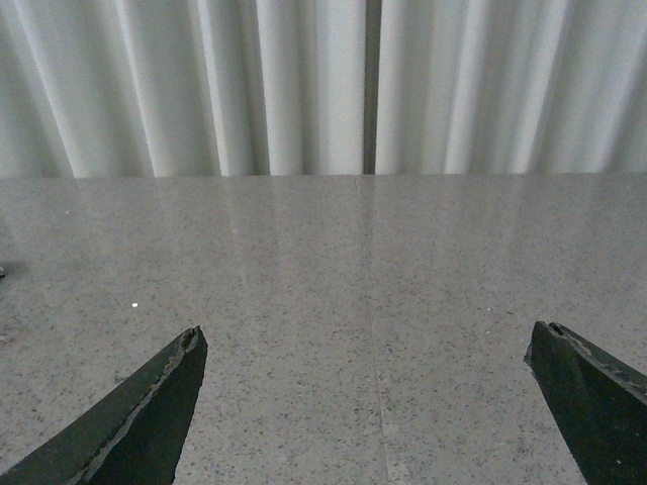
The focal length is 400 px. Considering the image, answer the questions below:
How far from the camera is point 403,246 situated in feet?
1.506

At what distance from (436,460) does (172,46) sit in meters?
0.639

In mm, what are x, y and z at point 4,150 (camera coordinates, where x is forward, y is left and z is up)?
(667, 535, 163)

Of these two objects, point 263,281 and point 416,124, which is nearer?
point 263,281

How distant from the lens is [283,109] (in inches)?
24.53

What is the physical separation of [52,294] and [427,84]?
1.842 feet

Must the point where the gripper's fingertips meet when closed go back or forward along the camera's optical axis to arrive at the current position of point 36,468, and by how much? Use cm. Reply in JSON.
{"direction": "back", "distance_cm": 4.2}

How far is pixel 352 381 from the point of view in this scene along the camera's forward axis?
29.4 cm

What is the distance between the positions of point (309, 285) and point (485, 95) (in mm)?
432

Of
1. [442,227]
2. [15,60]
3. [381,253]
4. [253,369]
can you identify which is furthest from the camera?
[15,60]

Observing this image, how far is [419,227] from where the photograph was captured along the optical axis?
19.50 inches

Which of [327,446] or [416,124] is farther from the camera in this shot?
[416,124]

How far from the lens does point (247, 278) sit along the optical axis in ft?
1.343

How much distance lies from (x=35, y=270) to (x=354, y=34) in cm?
49.7

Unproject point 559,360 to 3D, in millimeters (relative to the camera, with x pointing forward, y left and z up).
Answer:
(89, -53, -25)

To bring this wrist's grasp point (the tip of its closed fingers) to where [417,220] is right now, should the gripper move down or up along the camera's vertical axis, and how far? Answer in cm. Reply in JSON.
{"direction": "up", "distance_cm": 5.6}

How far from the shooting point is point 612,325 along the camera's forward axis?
0.338 m

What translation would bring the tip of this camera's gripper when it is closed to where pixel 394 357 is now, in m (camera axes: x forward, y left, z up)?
(0.213, -0.047, -0.063)

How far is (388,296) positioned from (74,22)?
0.600m

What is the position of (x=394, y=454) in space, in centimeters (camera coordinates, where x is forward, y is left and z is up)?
(24.6, -4.3, -12.7)

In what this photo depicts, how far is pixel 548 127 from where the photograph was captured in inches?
25.32

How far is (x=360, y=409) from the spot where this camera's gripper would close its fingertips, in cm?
19.5

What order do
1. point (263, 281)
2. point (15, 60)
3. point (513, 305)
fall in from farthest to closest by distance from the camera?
1. point (15, 60)
2. point (263, 281)
3. point (513, 305)

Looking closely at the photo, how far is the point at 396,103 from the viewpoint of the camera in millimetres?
607

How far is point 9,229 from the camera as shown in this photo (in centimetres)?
51.4

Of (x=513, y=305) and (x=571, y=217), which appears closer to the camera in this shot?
(x=513, y=305)

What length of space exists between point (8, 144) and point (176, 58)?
1.074ft
